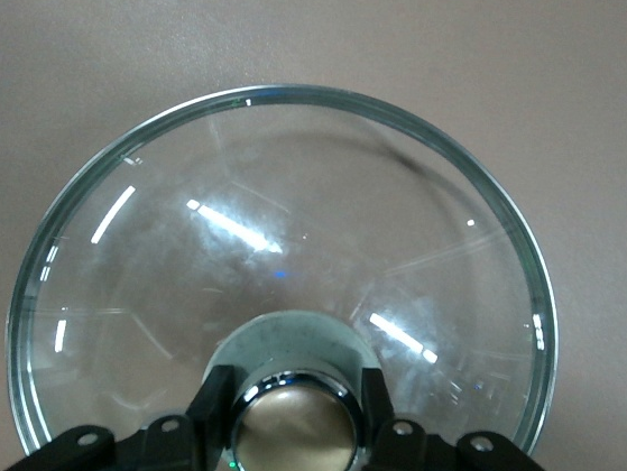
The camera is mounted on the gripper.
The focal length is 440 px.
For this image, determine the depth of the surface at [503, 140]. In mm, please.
230

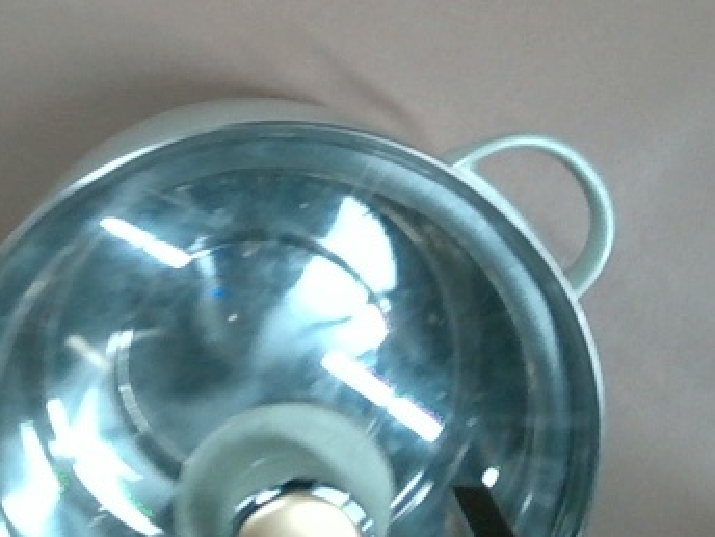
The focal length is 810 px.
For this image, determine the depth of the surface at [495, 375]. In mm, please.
337

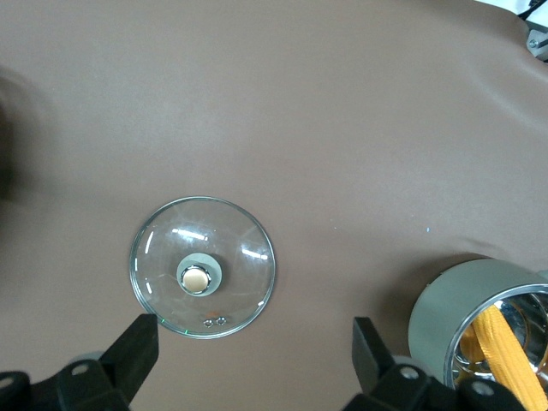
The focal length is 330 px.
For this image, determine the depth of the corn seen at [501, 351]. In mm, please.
498

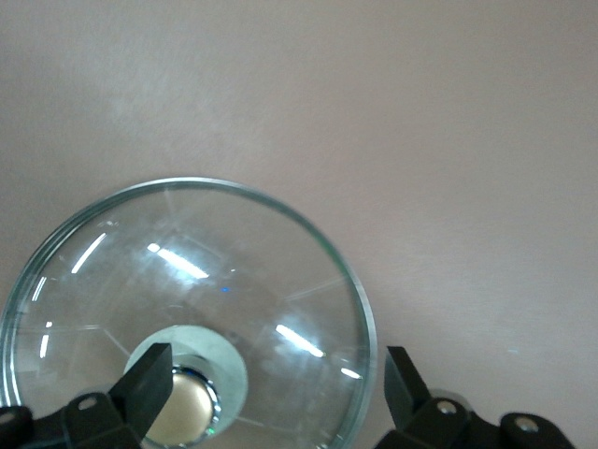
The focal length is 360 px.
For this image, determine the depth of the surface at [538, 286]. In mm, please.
266

